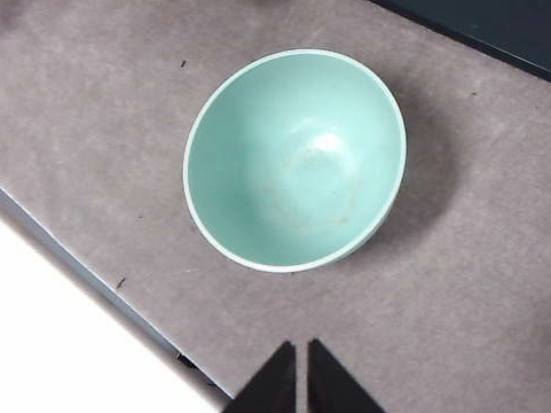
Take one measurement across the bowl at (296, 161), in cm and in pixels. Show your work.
Actual size ≈ 11.6 cm
Edge pixels: (183, 161), (406, 161)
Apparent size = 406 − 183 = 223 px
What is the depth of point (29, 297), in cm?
35.9
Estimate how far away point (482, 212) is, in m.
0.285
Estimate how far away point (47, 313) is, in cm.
35.2
